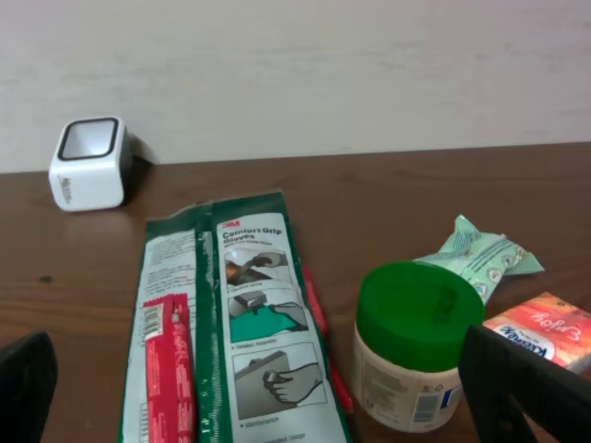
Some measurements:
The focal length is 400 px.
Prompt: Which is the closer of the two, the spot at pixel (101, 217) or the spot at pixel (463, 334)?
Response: That's the spot at pixel (463, 334).

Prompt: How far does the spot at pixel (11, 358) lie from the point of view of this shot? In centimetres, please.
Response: Around 7.3 cm.

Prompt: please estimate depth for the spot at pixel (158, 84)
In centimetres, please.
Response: The spot at pixel (158, 84) sits about 54.2 cm away.

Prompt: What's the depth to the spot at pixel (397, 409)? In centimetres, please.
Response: It's about 24.1 cm away.

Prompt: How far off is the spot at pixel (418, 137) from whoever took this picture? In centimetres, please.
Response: Roughly 60.8 cm from the viewpoint.

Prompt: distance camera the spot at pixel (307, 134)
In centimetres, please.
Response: Its depth is about 59.6 cm.

